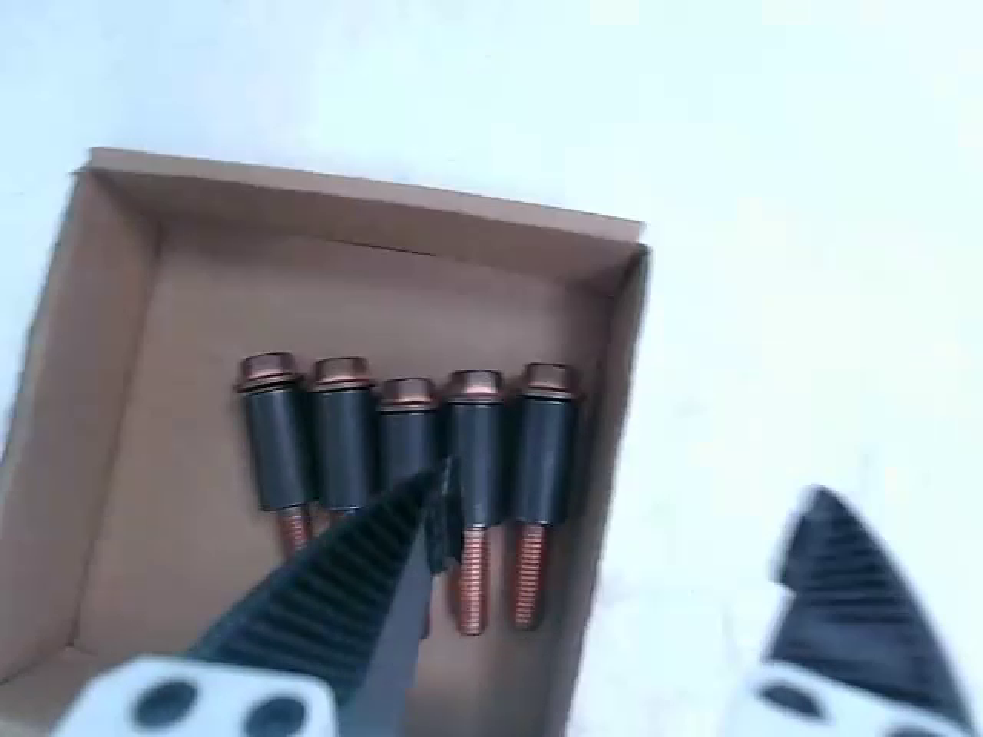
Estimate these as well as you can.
<question>If the camera pans right, will the cardboard box at column 192, row 267 drift toward the middle of the frame?</question>
<answer>No.</answer>
<question>Rotating the image by a full turn, which half holds the cardboard box at column 192, row 267, right or left?</question>
<answer>Left.</answer>
